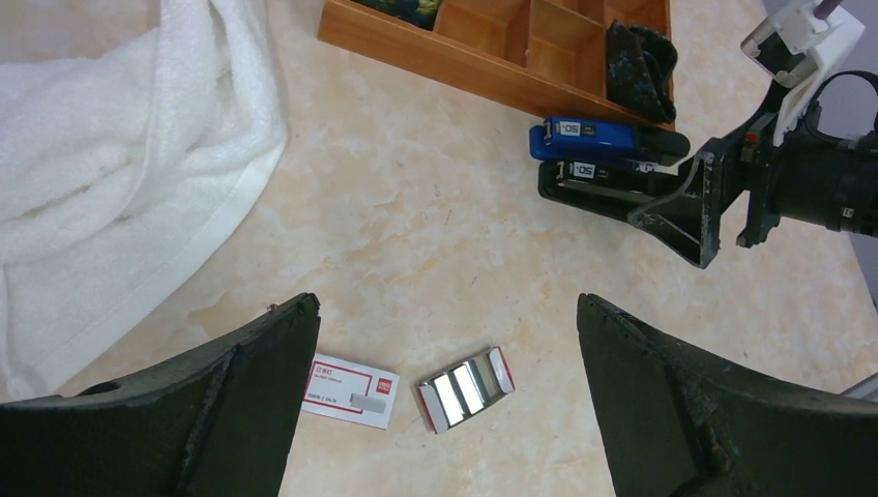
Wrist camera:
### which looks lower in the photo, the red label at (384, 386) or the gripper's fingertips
In the photo, the red label at (384, 386) appears lower than the gripper's fingertips.

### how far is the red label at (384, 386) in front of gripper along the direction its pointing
1.9 in along the approach axis.

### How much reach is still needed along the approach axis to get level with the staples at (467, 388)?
2.3 in more.

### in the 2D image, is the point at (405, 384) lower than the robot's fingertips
Yes.

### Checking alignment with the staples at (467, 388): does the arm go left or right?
Easy: right.

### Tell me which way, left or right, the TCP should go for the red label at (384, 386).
Left, I think.

